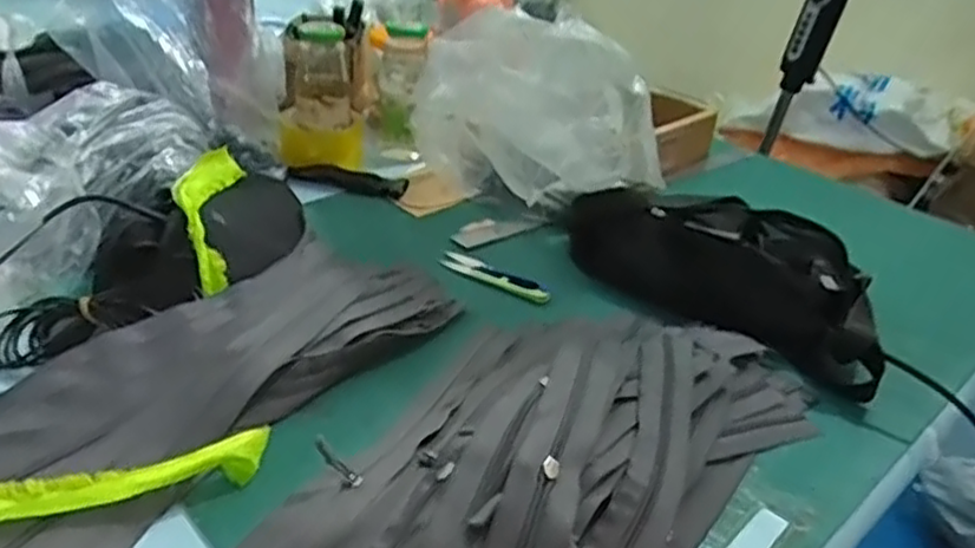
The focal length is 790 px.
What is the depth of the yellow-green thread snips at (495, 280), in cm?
75.2
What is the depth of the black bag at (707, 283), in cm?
72.8
